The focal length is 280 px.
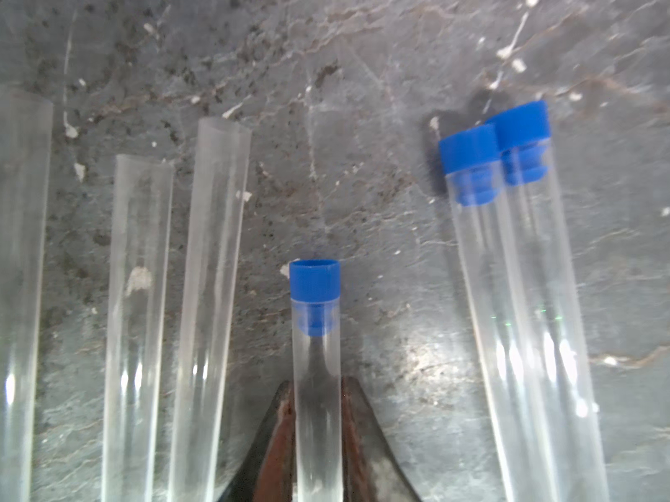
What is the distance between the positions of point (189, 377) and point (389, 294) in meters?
0.074

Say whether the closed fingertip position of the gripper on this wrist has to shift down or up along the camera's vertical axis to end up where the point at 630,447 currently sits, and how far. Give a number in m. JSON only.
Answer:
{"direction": "down", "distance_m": 0.019}

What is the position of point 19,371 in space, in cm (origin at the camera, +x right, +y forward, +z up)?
(-10.9, 9.2, -3.9)

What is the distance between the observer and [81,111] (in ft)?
0.280

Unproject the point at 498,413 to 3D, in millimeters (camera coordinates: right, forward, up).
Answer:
(57, 105, -53)

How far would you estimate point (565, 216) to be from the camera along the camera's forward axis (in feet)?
0.327

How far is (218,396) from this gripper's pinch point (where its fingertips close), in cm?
3.5

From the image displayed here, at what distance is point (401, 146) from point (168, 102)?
0.078m

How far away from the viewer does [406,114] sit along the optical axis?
93 millimetres

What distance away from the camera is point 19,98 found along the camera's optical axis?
0.083m

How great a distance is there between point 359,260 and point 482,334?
0.049 metres

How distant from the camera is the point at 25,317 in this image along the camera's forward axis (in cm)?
9.0

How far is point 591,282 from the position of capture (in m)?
0.103

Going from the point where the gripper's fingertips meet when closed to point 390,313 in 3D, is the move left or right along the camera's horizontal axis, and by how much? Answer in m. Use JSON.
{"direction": "right", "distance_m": 0.025}

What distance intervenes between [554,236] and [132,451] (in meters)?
0.162

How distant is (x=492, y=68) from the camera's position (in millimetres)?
93

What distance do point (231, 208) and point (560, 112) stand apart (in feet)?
0.371

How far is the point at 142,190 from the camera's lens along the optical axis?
8.9 centimetres

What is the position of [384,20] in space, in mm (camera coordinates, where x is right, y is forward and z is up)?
(16, 89, 70)

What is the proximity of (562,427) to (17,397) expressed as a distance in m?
0.191

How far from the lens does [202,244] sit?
0.302 feet

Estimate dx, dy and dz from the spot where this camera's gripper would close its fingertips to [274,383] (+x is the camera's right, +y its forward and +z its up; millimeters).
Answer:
(-15, 2, 4)
